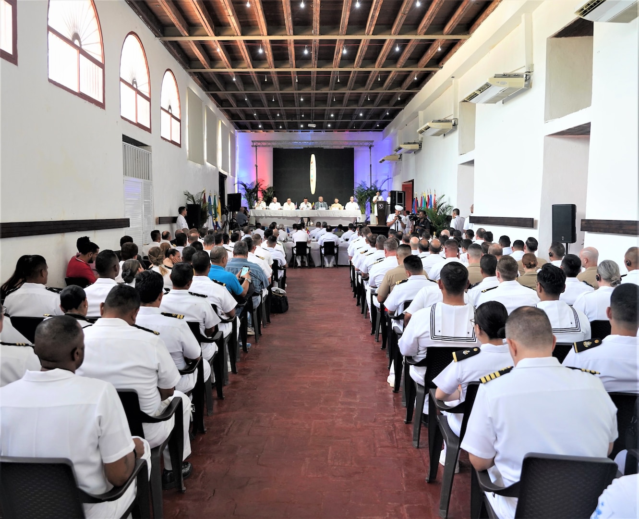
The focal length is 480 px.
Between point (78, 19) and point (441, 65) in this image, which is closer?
point (78, 19)

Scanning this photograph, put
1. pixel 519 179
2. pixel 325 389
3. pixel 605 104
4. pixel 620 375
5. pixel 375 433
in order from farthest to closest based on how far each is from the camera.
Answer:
pixel 519 179
pixel 605 104
pixel 325 389
pixel 375 433
pixel 620 375

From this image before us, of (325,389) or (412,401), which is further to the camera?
(325,389)

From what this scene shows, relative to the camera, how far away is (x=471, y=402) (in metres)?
2.19

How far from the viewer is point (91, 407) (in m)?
1.63

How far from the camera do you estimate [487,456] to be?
5.74 ft

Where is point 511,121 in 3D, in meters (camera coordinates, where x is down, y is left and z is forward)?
(-2.47, -3.43, 8.64)

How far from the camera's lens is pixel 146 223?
9.44 metres

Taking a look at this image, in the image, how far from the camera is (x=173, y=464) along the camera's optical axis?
2635 mm

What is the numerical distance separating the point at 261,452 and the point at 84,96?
5777mm

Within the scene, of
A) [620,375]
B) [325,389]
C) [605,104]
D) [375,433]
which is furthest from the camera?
[605,104]

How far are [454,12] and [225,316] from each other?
7.81 m

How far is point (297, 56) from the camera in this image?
11.9 m

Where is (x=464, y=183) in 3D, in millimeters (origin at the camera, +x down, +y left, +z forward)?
(-1846, -3528, 11797)

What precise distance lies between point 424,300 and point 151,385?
2018 mm

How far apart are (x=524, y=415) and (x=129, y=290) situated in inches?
71.5

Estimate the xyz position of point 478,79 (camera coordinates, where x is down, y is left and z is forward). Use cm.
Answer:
(-382, -337, 1023)

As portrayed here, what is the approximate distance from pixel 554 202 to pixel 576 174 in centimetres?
53

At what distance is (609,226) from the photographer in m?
5.54

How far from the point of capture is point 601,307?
10.8 feet

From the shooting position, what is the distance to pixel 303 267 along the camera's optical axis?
13.2 metres

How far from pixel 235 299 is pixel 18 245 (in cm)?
233

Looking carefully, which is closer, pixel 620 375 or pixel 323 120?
pixel 620 375
